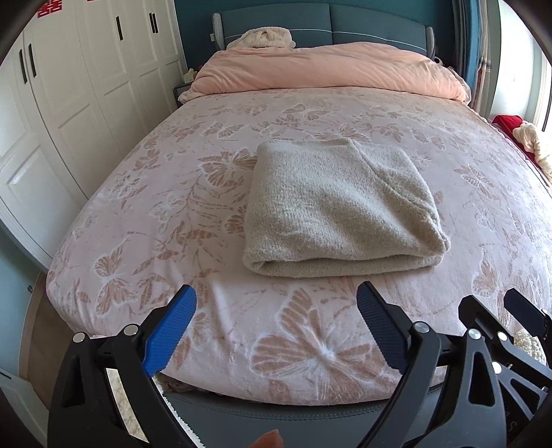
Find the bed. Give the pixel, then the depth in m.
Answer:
(137, 276), 0.250 m

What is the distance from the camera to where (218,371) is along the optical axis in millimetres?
180

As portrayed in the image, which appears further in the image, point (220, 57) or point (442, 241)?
point (220, 57)

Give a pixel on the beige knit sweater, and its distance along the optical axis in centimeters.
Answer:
(338, 207), 22.7 centimeters

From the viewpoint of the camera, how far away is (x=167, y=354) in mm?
72

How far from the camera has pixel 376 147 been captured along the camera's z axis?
32.2 cm

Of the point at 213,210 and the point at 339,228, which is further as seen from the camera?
the point at 213,210

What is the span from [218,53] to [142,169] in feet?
3.769

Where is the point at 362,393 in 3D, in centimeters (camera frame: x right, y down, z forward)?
(9.0, 17.7, 15.6)

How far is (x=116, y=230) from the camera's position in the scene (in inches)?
12.36

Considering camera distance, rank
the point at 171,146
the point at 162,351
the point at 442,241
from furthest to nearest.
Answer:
the point at 171,146 → the point at 442,241 → the point at 162,351

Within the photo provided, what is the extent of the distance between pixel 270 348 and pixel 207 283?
0.108 meters

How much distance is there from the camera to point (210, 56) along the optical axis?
144.4 cm

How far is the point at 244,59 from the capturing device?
80.6 centimetres

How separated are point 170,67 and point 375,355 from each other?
2.193 meters

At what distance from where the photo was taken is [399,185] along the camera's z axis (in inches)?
9.69

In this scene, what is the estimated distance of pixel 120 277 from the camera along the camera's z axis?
9.80 inches

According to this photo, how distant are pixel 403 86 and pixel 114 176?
134.9 cm

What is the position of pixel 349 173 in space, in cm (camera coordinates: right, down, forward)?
(9.8, -6.8, 26.9)
